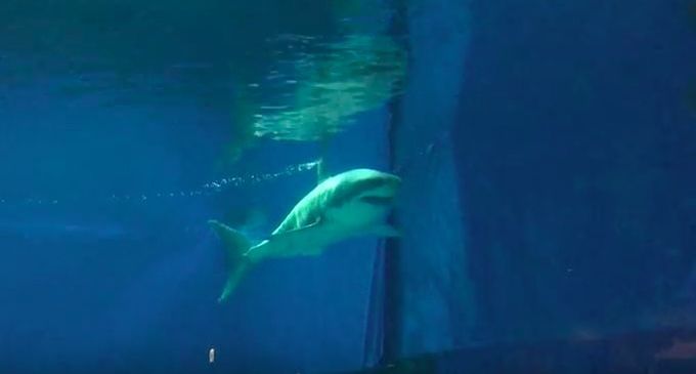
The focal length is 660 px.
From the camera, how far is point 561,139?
37.8 ft

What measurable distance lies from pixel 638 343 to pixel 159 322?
2320 cm

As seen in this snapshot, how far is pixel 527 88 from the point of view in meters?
12.1

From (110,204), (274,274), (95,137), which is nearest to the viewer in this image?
(95,137)

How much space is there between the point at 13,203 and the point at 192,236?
8.88 m

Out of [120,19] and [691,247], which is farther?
[120,19]

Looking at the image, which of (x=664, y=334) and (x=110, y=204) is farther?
(x=110, y=204)

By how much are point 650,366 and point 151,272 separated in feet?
88.6

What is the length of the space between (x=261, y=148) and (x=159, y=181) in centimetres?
745

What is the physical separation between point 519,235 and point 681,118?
325 centimetres

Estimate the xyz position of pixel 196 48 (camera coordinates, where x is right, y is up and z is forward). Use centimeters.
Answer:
(-328, 298, 1427)

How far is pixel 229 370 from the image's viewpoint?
24.5 meters

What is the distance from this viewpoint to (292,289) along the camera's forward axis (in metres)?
27.8

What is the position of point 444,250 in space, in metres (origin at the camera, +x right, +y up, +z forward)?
(1.94, -1.27, 13.26)

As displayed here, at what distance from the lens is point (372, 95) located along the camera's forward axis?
59.8 ft

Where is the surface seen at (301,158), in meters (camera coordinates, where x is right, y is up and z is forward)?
(-2.00, 1.23, 28.42)

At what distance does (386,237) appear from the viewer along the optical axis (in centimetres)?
1401

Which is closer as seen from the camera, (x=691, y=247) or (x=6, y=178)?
(x=691, y=247)

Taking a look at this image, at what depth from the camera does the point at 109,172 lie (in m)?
29.3

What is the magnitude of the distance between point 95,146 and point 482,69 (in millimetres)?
17117

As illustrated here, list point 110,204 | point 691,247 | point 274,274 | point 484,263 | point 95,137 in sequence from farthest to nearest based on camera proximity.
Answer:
point 110,204
point 274,274
point 95,137
point 484,263
point 691,247

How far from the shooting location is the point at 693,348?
777cm

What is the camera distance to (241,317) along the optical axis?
1047 inches
